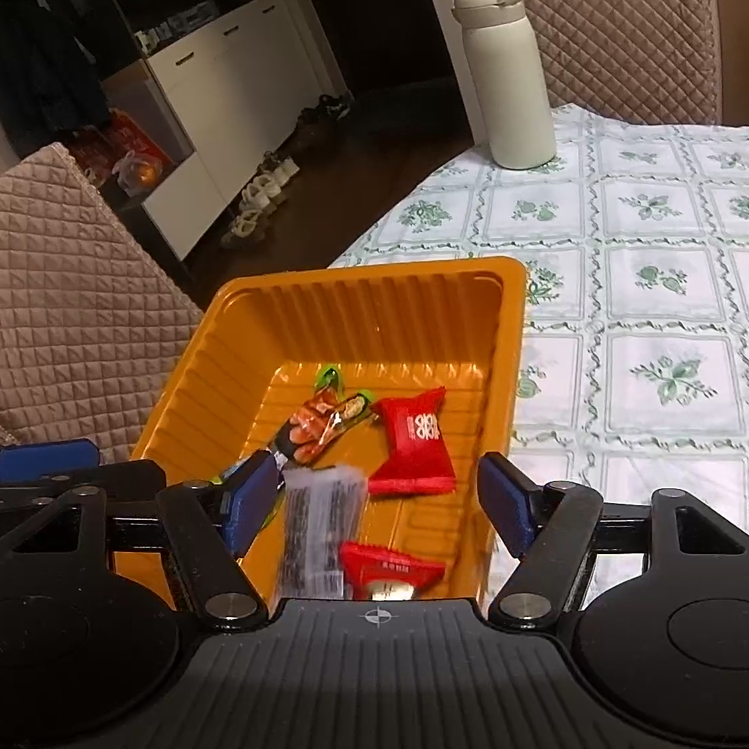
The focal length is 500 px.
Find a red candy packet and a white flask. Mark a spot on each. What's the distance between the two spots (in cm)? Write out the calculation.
Red candy packet: at (417, 465), depth: about 26.4 cm
White flask: at (488, 6), depth: about 34.3 cm
Offset across the image: about 35.3 cm
Depth offset = 34.3 - 26.4 = 7.9 cm
Straight-line distance = sqrt(offset across the image^2 + depth offset^2) = sqrt(35.3^2 + 7.9^2) = 36.2 cm
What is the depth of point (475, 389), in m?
0.304
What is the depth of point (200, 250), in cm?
215.7
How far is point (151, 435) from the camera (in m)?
0.277
